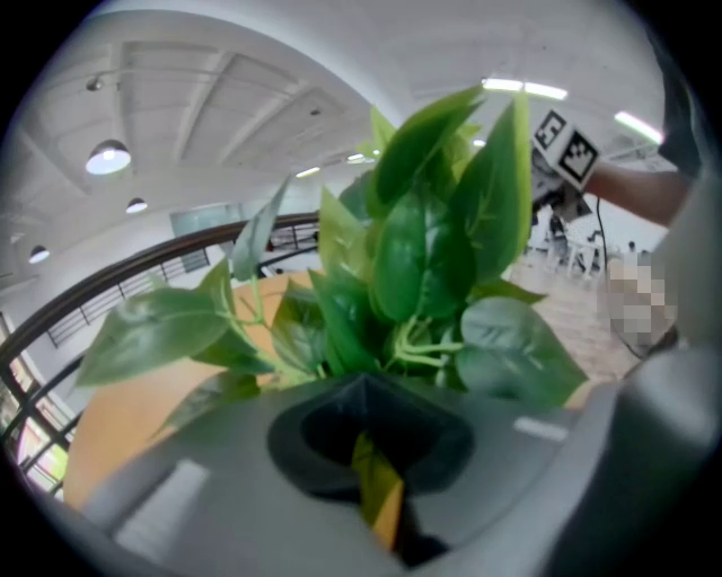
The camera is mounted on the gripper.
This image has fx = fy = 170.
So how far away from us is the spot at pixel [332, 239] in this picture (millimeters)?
96 mm

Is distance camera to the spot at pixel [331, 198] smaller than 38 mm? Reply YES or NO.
NO

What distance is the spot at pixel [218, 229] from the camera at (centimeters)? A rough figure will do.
60 cm

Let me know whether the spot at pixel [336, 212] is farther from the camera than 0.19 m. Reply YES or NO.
NO

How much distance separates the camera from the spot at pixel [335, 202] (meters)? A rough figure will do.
0.09 m

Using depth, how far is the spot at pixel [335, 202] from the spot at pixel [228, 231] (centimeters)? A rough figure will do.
84 cm

